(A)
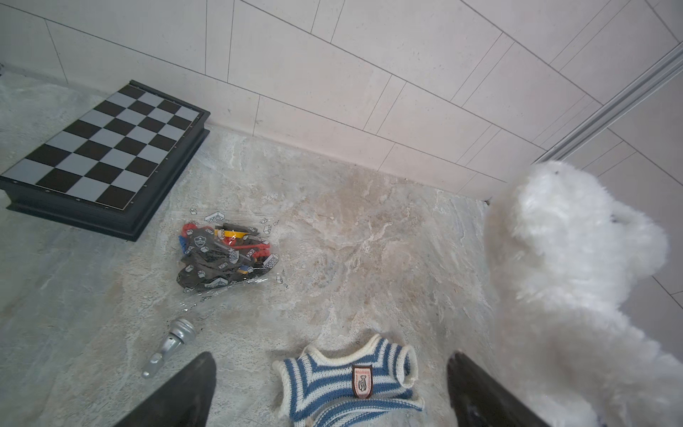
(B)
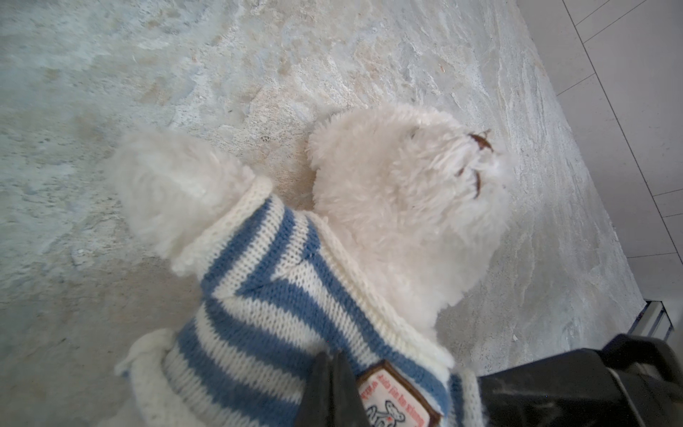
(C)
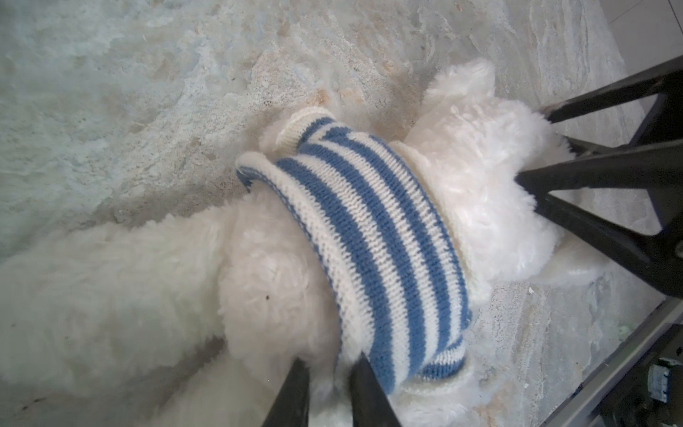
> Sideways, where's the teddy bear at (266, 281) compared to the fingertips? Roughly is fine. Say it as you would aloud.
Left one inch.
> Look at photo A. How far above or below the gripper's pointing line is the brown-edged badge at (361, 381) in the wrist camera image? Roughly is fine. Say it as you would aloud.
Down nine inches.
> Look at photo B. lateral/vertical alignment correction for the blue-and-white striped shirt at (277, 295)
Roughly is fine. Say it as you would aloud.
Left one inch, up one inch.
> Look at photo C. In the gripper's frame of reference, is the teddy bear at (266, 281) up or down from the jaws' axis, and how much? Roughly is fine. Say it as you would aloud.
Up one inch.
